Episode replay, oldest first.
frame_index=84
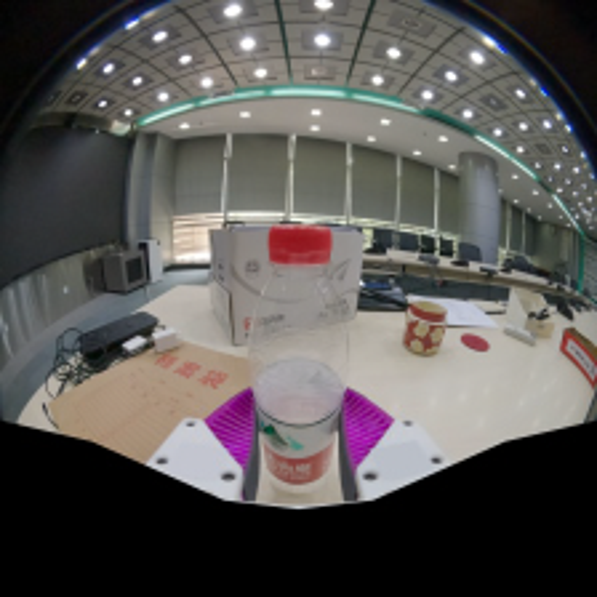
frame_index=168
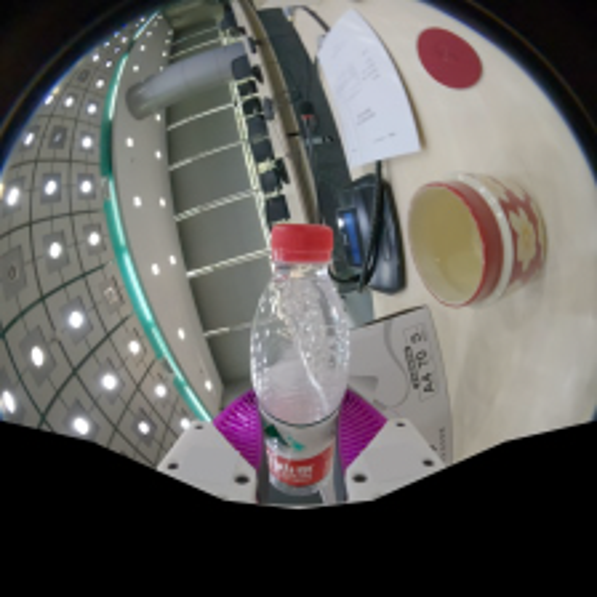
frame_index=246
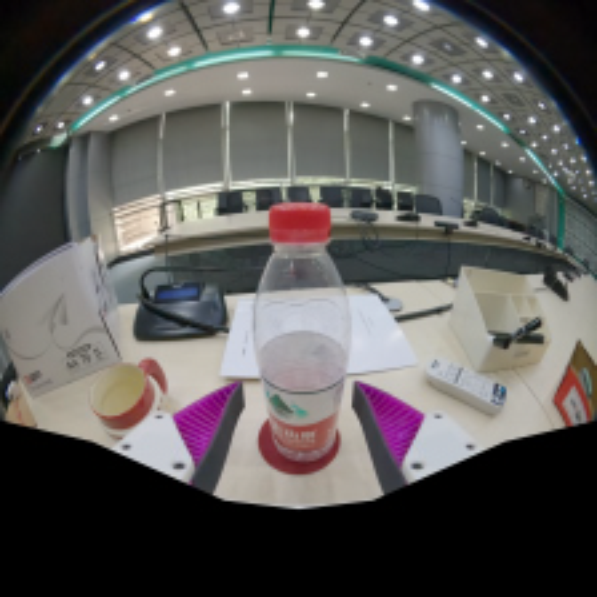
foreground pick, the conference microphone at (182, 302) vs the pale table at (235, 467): the pale table
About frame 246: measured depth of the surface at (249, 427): 0.23 m
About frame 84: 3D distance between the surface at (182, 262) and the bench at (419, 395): 5.32 m
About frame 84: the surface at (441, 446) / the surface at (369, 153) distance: 5.87 m
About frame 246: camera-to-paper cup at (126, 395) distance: 0.15 m
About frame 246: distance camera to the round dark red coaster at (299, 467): 0.19 m
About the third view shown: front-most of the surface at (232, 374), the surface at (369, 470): the surface at (369, 470)
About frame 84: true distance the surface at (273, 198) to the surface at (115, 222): 3.31 m
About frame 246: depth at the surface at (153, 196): 3.69 m
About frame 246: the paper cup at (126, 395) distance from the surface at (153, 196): 5.01 m
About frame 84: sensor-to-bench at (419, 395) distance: 0.30 m
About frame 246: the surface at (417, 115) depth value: 2.94 m
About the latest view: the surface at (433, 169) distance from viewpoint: 3.20 m
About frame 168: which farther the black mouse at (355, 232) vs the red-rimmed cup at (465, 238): the black mouse
